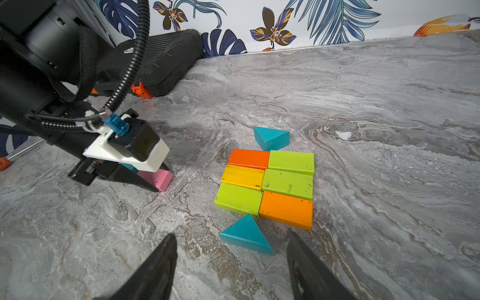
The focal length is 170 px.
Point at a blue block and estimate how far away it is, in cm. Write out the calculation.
Position in the image: (272, 139)
Endpoints: (269, 150), (272, 129)
Span in pixels = sqrt((272 - 269)^2 + (150 - 129)^2) = 21 px
True span ≈ 3.2 cm
Distance = focal length * true span / span in pixels = 170 * 3.2 / 21 = 25.9 cm
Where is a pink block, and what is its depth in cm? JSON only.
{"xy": [160, 177], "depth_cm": 27.2}
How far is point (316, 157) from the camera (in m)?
0.251
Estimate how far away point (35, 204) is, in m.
0.313
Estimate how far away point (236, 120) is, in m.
0.343
